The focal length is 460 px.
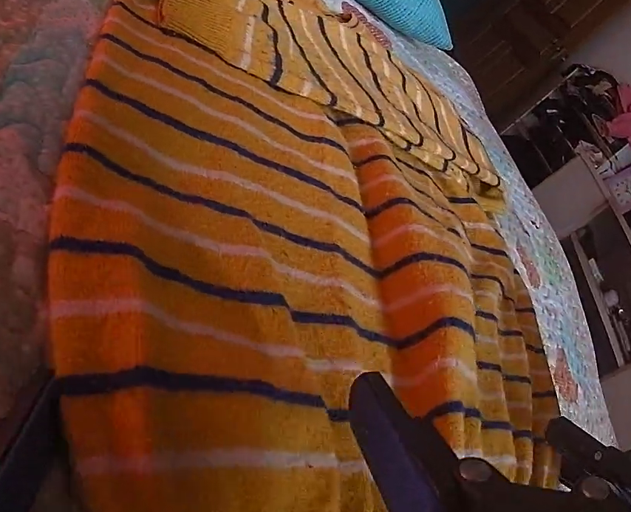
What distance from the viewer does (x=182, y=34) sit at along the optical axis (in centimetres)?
23.1

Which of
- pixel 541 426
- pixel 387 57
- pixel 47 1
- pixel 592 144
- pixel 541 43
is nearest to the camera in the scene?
pixel 47 1

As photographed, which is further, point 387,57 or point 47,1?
point 387,57

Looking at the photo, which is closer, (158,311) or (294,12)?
(158,311)

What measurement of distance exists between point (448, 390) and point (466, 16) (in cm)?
363.5

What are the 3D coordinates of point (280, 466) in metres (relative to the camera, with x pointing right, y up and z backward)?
(-0.008, -0.061, -0.122)

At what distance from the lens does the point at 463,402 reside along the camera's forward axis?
196 millimetres

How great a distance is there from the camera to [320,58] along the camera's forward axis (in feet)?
1.002

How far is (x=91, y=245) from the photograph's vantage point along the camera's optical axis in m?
0.124

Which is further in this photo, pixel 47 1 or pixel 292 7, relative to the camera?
pixel 292 7

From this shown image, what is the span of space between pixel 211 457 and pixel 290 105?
0.715 ft

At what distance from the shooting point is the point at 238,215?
0.183 m

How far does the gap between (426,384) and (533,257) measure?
16.45 inches

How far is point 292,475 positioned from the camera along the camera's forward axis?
0.123m

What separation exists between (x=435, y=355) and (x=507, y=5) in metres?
3.440

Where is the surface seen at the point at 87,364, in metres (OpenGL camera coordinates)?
(-0.057, -0.028, -0.103)

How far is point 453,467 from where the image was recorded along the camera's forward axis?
0.083m

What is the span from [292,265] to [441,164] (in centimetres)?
22.2

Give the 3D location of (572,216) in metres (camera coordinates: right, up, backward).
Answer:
(1.124, 0.162, -1.735)

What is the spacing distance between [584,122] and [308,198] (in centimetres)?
242.4

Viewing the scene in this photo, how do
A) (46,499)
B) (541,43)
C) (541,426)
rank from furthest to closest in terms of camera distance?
(541,43) > (541,426) > (46,499)

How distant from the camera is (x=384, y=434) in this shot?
100 millimetres

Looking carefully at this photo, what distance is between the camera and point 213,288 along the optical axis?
0.494ft
